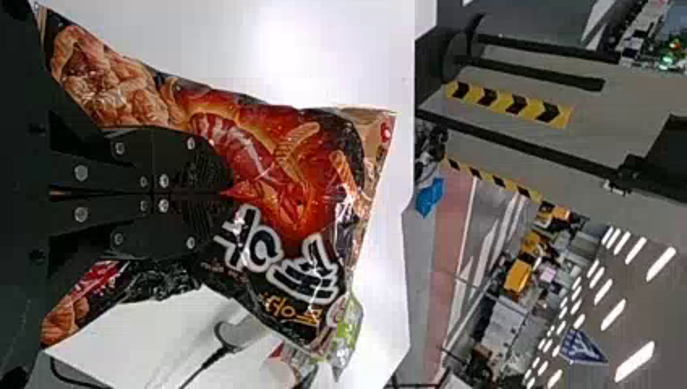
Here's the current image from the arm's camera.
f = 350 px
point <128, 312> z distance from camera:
15.0 inches.
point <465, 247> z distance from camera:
209.6 inches.
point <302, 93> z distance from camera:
17.3 inches.
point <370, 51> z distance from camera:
19.9 inches.
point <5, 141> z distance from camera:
4.1 inches.
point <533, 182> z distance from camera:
96.3 inches.
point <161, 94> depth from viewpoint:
8.5 inches.
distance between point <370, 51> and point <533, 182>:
91.9 inches.
